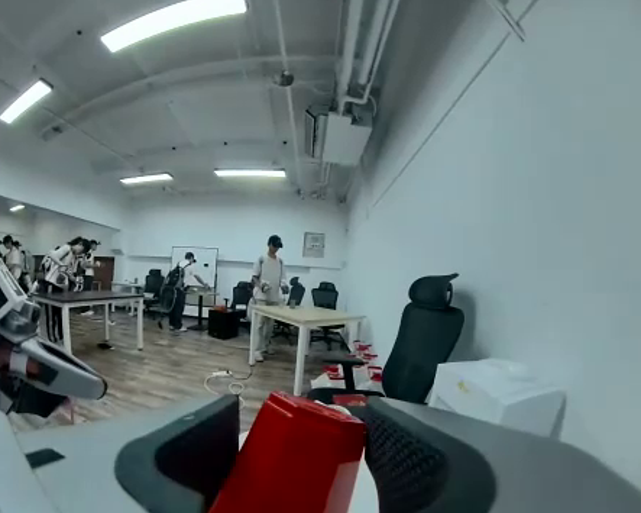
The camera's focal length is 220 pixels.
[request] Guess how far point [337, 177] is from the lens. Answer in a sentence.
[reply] Point [337, 177] sits 430.6 cm from the camera.
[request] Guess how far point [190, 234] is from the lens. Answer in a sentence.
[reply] Point [190, 234] sits 474.5 cm from the camera.
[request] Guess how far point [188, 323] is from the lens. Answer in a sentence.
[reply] Point [188, 323] sits 391.5 cm from the camera.
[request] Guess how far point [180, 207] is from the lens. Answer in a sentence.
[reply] Point [180, 207] sits 480.0 cm from the camera.
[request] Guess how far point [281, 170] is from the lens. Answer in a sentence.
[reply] Point [281, 170] sits 353.4 cm from the camera.
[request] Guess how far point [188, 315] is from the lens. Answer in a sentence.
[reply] Point [188, 315] sits 438.8 cm from the camera.
